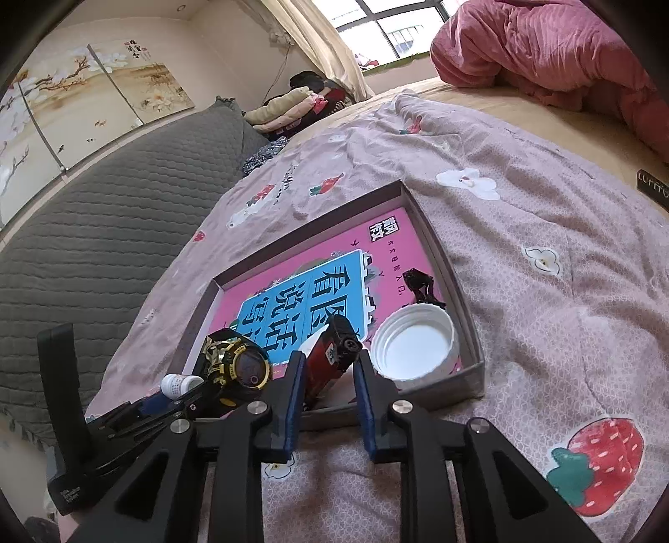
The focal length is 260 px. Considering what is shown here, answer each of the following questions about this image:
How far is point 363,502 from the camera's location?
0.11 metres

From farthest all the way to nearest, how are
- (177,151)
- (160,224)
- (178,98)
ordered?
1. (178,98)
2. (177,151)
3. (160,224)

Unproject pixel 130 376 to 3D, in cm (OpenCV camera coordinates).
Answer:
(-37.7, 15.7, 34.9)

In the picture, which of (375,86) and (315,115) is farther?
(375,86)

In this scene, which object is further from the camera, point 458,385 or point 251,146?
point 251,146

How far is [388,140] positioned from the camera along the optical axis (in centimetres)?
47.4

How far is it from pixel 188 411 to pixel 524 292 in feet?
0.79

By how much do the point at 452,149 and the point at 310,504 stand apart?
46.6 centimetres

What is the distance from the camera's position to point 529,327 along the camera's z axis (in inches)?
4.47

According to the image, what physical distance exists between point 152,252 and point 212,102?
5.365 ft

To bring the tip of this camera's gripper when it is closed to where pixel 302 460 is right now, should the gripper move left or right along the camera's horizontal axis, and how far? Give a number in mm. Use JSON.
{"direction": "left", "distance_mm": 21}

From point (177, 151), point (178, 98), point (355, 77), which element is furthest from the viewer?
point (355, 77)

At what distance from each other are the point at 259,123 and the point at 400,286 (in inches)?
76.44

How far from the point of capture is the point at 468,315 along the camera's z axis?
0.11 m

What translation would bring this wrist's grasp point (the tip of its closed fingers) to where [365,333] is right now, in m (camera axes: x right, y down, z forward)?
(0.023, -0.006, 0.054)

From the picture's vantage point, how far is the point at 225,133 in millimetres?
1262

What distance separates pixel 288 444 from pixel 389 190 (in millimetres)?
268

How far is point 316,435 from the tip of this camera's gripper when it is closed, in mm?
64

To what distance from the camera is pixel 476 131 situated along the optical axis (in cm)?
27.9

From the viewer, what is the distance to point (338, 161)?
516 millimetres

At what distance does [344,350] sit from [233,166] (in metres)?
1.46

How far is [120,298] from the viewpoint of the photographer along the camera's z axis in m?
0.59

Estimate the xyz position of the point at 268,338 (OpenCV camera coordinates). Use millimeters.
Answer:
(-62, 45, 239)

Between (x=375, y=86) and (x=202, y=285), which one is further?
(x=375, y=86)

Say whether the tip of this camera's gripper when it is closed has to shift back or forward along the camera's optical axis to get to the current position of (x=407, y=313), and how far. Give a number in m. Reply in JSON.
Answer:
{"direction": "forward", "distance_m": 0.020}

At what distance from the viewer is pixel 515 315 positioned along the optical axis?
0.12 m

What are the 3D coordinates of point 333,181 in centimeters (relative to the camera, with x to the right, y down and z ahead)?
(0.2, -20.8, 45.0)
